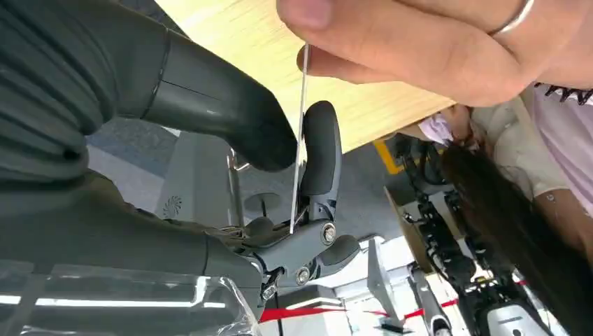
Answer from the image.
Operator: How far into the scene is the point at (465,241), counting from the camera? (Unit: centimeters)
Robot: 163.0
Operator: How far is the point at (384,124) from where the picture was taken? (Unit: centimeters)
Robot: 53.2
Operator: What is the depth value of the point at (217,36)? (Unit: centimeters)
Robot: 33.9
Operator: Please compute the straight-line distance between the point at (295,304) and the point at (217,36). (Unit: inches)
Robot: 194.2
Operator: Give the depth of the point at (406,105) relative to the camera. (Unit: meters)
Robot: 0.501
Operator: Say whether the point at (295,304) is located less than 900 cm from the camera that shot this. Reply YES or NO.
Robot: YES
